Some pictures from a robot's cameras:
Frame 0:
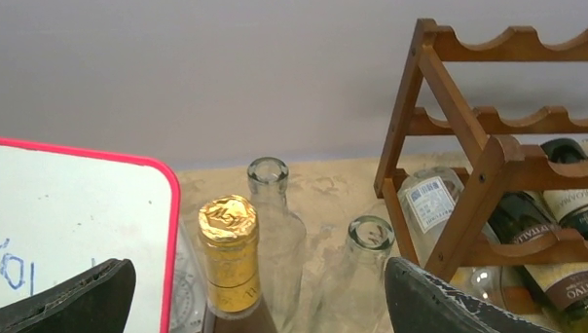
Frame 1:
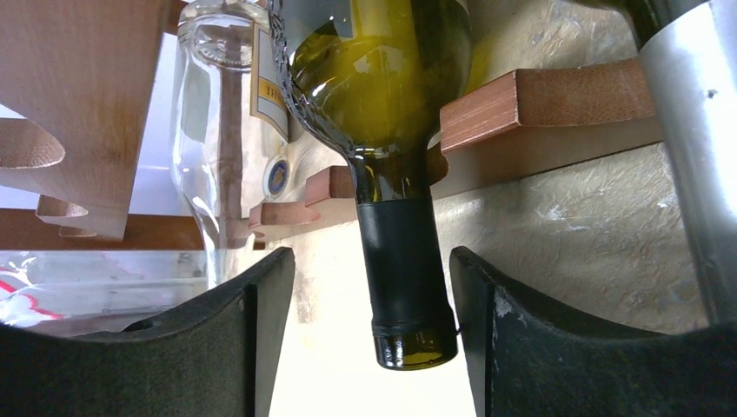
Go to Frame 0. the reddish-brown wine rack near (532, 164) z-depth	0.325 m
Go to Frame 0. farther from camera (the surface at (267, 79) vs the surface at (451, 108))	the surface at (267, 79)
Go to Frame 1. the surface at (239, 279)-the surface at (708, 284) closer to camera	the surface at (708, 284)
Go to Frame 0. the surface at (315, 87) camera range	0.608 m
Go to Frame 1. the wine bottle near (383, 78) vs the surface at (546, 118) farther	the wine bottle near (383, 78)
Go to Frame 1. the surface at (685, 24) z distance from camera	0.060 m
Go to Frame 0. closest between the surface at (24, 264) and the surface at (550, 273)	the surface at (24, 264)
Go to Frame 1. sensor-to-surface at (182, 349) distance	0.062 m
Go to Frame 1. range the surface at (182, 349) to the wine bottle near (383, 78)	0.090 m
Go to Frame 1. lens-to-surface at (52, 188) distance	0.125 m
